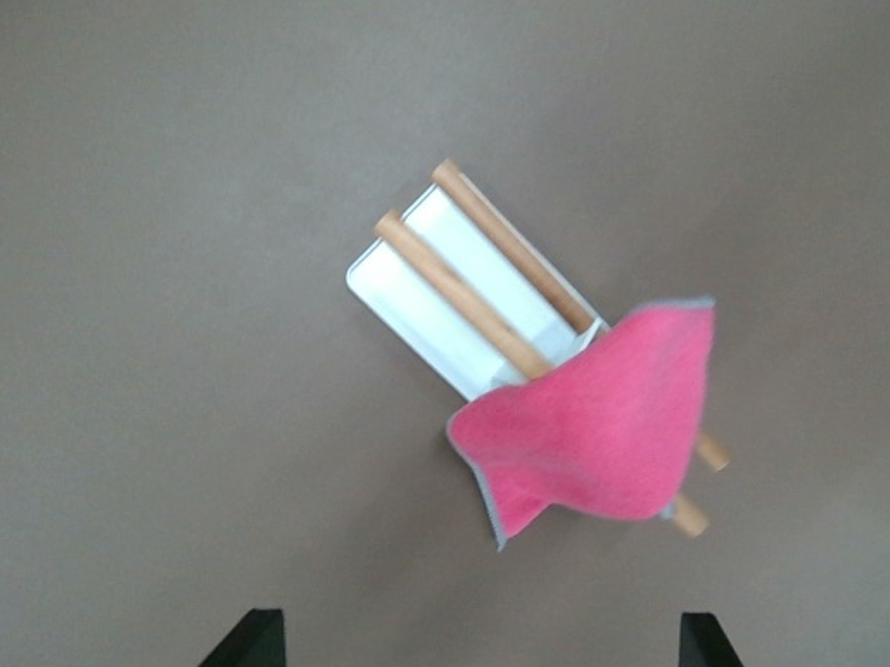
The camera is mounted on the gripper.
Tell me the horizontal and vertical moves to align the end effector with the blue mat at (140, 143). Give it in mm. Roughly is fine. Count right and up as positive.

no blue mat in this image

Verify: TCP axis passes within 20 mm of the towel at (600, 425). Return a boolean.

false

